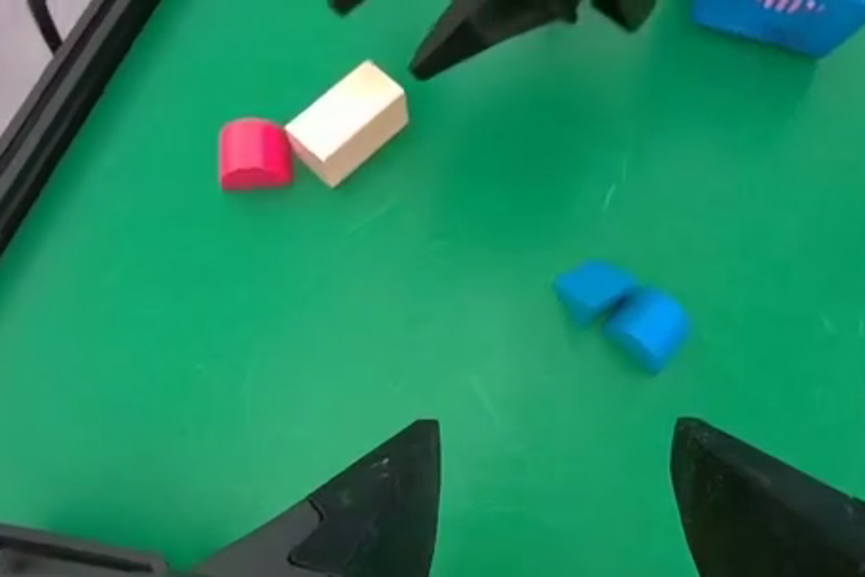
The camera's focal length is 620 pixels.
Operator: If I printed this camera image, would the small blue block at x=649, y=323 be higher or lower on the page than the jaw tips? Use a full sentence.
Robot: The small blue block at x=649, y=323 is higher in the camera image.
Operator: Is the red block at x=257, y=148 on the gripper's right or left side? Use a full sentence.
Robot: The side of the gripper that the red block at x=257, y=148 is on is the left.
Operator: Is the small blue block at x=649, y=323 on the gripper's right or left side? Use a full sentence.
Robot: The side of the gripper that the small blue block at x=649, y=323 is on is the right.
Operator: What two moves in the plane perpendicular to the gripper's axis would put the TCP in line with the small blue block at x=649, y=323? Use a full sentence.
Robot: The in-plane displacement from the gripper axis to the small blue block at x=649, y=323 amounts to 6.4 centimeters right and 3.9 centimeters down.
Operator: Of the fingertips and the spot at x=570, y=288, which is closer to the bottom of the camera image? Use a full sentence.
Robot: The fingertips are closer to the bottom edge than the spot at x=570, y=288.
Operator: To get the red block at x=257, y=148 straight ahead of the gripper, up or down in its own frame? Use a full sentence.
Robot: In the end effector's frame, the vertical direction toward the red block at x=257, y=148 is up.
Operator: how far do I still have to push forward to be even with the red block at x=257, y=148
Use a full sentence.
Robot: Along the tool axis, the red block at x=257, y=148 sits beyond the tool tip by 24.0 centimeters.
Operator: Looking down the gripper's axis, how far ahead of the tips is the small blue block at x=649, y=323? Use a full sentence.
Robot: Projected onto the approach axis, the distance from the fingertips to the small blue block at x=649, y=323 comes to 19.8 centimeters.
